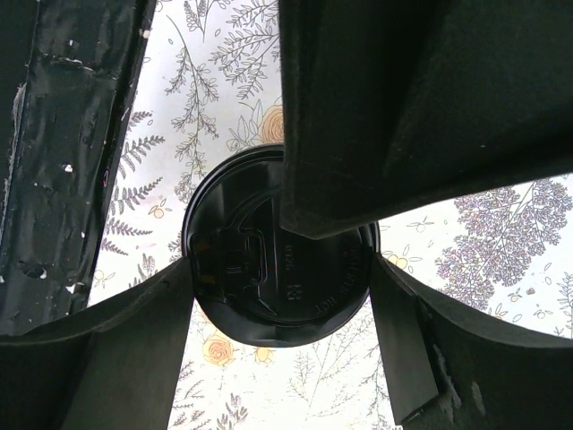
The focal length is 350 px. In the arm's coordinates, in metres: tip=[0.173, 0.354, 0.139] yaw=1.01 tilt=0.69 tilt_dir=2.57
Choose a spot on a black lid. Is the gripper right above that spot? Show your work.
Black lid: pixel (273, 287)
Going straight down, the gripper lands at: (283, 264)
Offset right in the image ≈ -0.004 m
Offset up in the image ≈ -0.007 m
Image right, in the arm's axes = (cos(yaw), sin(yaw)) = (cos(1.01), sin(1.01)) = (0.532, 0.847)
Image up, in the arm's axes = (-sin(yaw), cos(yaw)) = (-0.847, 0.532)
Move = offset right × image right + offset up × image up = -0.004 × (0.532, 0.847) + (-0.007) × (-0.847, 0.532) = (0.004, -0.007) m
New position = tip + move = (0.173, 0.354) + (0.004, -0.007) = (0.177, 0.347) m
Length of the move = √(0.004² + (-0.007)²) = 0.008 m
Lined up (within 0.02 m)? 0.008 < 0.02, so yes
